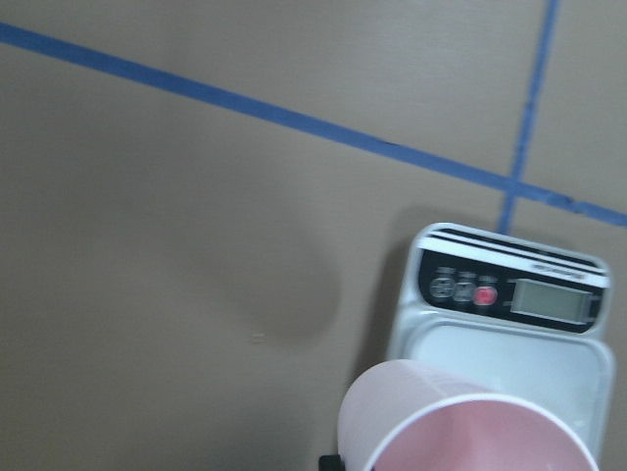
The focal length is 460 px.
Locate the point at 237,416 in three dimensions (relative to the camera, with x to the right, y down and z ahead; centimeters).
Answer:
(-4.5, 10.5, 26.9)

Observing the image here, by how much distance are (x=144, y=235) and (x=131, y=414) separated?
100 millimetres

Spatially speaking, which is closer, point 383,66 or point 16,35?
point 16,35

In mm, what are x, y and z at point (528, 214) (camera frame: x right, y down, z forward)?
(147, -16, 313)

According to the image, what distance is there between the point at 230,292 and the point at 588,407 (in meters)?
0.238

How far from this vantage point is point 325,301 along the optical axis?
0.280 meters

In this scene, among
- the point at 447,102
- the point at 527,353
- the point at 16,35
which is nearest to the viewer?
the point at 16,35

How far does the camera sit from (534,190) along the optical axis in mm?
313

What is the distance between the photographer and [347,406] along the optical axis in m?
0.207

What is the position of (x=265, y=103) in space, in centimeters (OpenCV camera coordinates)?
(-2.8, -7.9, 26.8)

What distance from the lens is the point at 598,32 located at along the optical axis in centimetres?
32.2

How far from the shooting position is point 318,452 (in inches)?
11.10

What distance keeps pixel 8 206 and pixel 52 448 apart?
0.132 meters

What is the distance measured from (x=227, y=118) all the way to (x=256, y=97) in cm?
2.1

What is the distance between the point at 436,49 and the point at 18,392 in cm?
31.5

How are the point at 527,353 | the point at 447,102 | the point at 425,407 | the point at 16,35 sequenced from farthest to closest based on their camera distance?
the point at 447,102 > the point at 527,353 > the point at 16,35 > the point at 425,407

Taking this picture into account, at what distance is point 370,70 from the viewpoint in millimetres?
282

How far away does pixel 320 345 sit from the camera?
28.0cm

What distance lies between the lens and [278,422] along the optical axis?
275 millimetres

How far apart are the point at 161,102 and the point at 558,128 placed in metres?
0.263

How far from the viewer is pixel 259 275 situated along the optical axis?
270mm

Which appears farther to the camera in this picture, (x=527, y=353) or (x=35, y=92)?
(x=527, y=353)
